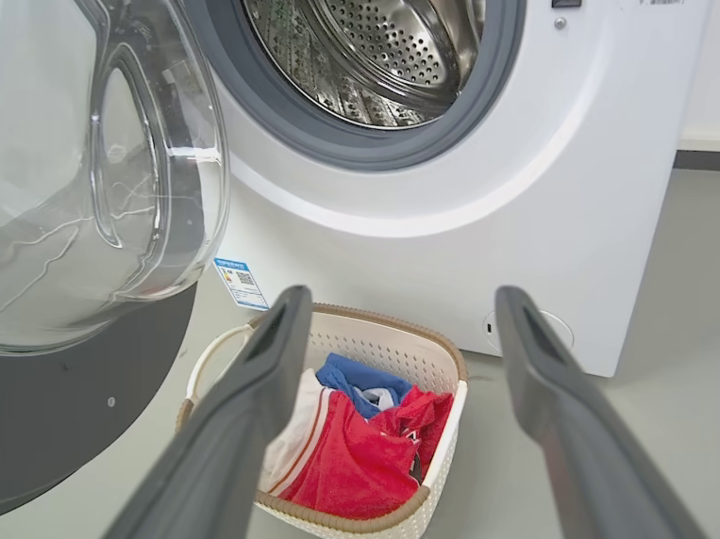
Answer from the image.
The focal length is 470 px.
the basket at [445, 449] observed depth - 0.420m
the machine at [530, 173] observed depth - 0.441m
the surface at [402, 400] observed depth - 0.550m
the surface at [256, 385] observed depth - 0.084m
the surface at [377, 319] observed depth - 0.582m
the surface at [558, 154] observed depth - 0.410m
